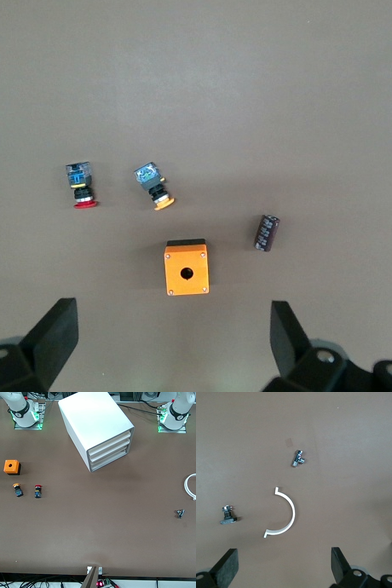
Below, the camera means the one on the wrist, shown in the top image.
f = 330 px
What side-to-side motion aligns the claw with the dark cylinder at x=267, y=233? Right by 0.137 m.
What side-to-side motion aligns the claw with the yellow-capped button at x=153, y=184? Left by 0.063 m.
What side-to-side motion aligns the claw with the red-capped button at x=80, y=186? Left by 0.186 m.
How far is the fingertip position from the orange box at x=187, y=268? 0.416 m.
